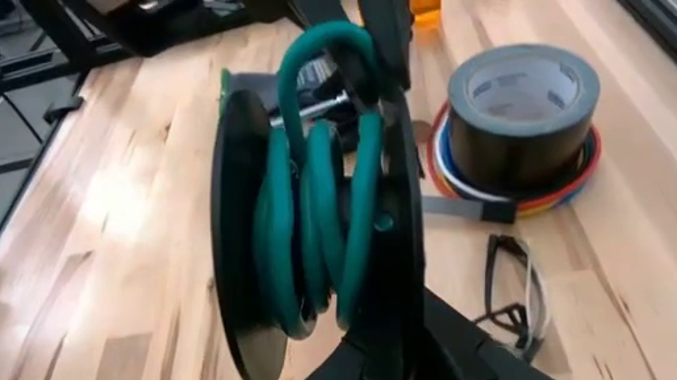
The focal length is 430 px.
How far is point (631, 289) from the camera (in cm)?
28.2
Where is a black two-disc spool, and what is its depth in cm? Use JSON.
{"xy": [256, 339], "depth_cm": 9.8}
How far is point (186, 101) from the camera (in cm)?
55.8
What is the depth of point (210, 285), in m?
0.368
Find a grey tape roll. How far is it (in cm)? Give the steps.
Position in the image: (525, 87)
Opposite edges: (524, 45), (524, 192)
Size in pixels = 192 - 45 = 147 px
Real size ~ 11.9 cm
Distance from the camera = focal length * real size / size in pixels = 430 * 11.9 / 147 = 34.8 cm
